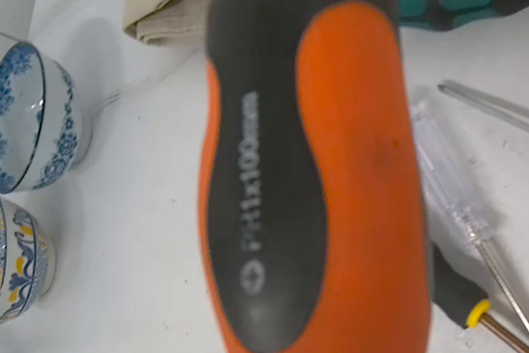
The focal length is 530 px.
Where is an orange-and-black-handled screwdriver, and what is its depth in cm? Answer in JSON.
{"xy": [316, 266], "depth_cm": 6.3}
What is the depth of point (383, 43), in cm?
6.7
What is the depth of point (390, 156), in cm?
6.5
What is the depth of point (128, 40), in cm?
45.2
